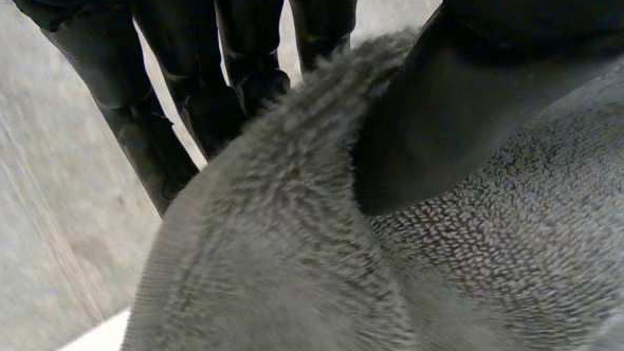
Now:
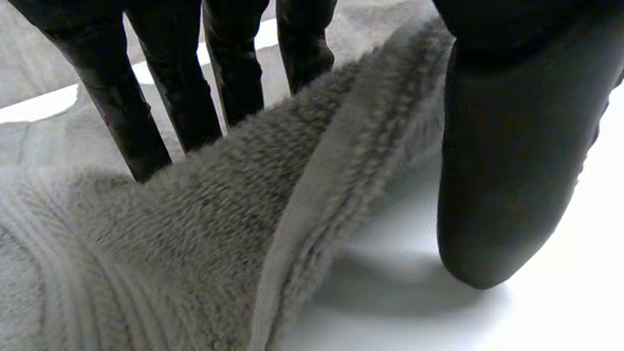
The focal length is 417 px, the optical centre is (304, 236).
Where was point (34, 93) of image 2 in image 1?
[92, 324]
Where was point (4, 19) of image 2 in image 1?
[72, 266]
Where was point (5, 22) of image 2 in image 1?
[72, 269]
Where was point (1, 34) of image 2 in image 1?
[68, 280]
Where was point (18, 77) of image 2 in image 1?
[80, 314]
